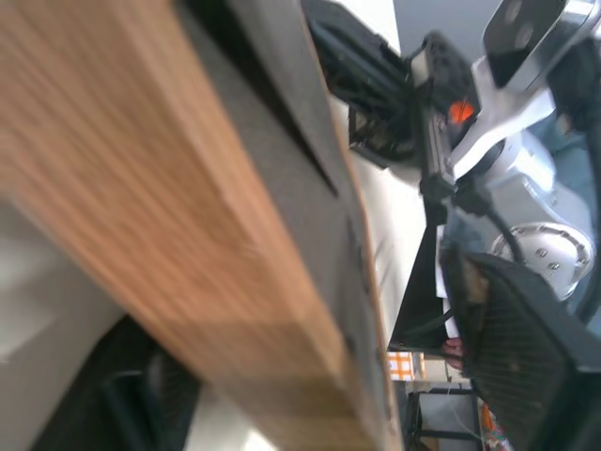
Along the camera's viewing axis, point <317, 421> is 65 millimeters out.
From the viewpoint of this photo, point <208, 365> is 60 millimeters away.
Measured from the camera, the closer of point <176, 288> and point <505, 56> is point <176, 288>.
